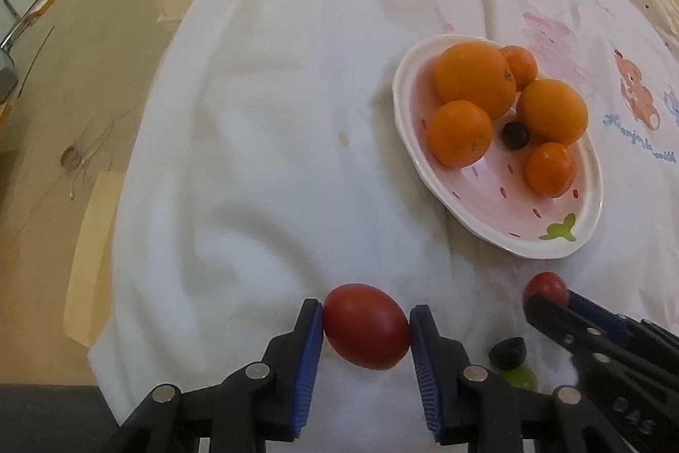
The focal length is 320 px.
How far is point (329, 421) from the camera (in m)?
0.145
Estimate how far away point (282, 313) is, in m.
0.154
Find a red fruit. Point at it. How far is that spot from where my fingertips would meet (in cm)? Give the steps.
Where the fingertips would meet: pixel (364, 315), depth: about 13.1 cm
Red fruit: pixel (364, 323), depth: about 11.2 cm
Forward = object depth - fingertip depth = 11.2 - 13.1 = -1.9 cm
Right of the fingertips: about 0.0 cm
Down from the fingertips: about -0.2 cm
Total distance = sqrt(forward^2 + right^2 + down^2) = sqrt((-1.9)^2 + 0.0^2 + (-0.2)^2) = 1.9 cm
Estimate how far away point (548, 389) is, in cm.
18.3
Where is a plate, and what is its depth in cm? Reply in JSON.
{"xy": [491, 197], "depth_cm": 21.8}
